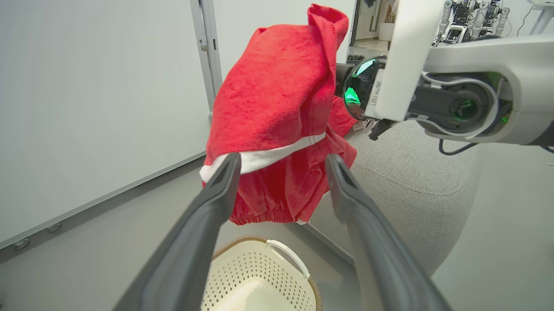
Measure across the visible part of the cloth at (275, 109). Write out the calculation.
Real span: about 17.0 cm
Endpoints: (271, 26), (281, 222)
Span in pixels = sqrt((281 - 271)^2 + (222 - 26)^2) = 196 px
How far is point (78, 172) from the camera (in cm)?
59.4
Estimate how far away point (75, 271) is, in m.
0.535
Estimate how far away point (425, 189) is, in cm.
36.1
